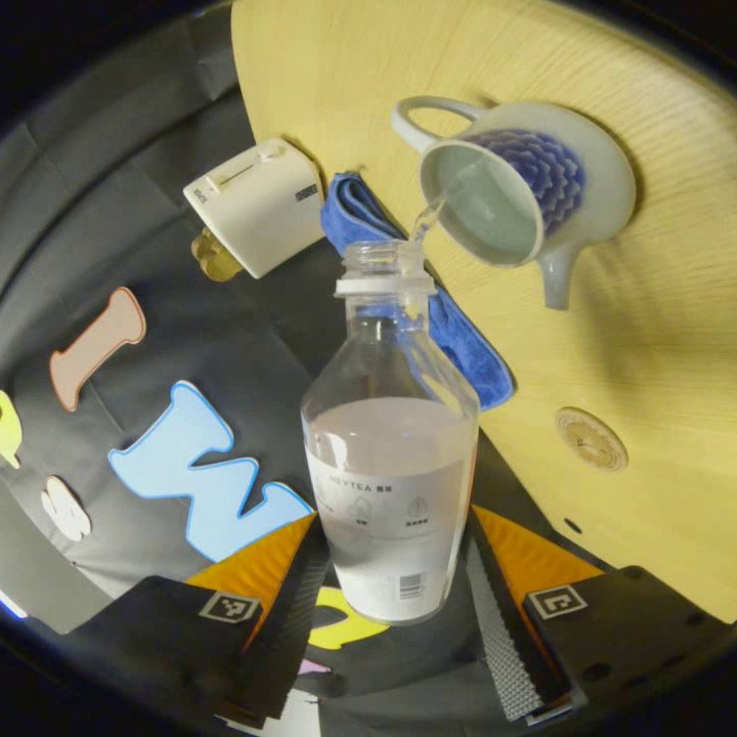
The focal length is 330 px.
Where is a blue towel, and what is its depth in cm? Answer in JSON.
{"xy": [354, 221], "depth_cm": 29.8}
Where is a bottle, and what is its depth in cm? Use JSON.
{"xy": [390, 405], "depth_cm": 8.9}
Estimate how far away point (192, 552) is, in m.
0.530
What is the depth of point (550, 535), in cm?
69.7
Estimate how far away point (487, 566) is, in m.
0.080
